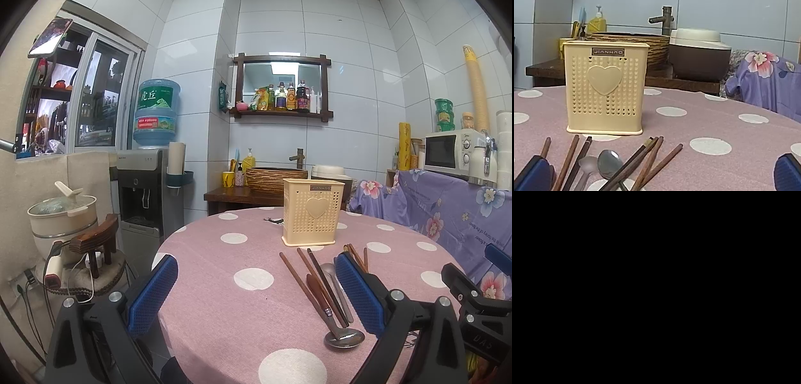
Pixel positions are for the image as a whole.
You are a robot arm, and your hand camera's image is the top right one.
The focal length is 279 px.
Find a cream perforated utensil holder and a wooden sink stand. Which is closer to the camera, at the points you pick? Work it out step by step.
Cream perforated utensil holder: pixel (606, 88), depth ~ 44.8 cm
Wooden sink stand: pixel (549, 72), depth ~ 105.5 cm
Depths: 44.8 < 105.5
Closer: cream perforated utensil holder
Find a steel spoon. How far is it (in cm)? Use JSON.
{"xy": [622, 185], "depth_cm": 29.9}
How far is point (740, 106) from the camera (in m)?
0.698
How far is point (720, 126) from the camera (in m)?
0.536
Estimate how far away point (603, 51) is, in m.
0.433
